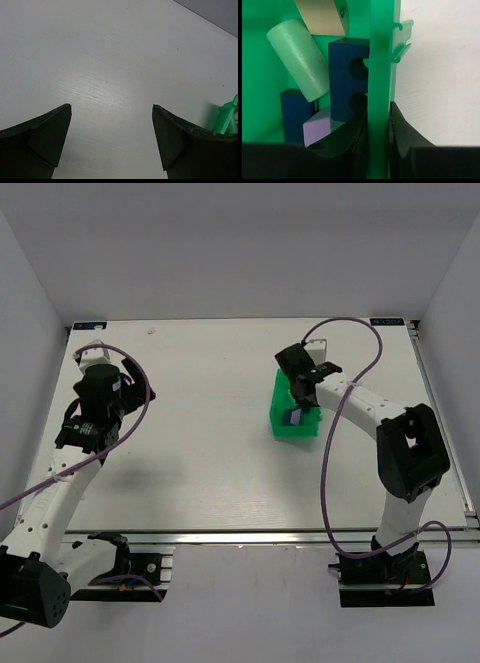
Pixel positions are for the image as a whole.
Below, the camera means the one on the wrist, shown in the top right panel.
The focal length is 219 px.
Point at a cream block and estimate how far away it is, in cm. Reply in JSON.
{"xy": [319, 14], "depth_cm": 15.4}
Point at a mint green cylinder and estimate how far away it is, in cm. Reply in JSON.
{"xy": [298, 56], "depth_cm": 15.5}
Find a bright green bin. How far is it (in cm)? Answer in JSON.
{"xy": [378, 30], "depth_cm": 9.7}
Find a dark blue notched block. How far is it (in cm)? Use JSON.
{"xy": [344, 77], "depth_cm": 15.2}
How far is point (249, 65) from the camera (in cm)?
15.4
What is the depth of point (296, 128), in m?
0.190
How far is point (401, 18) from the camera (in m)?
0.223
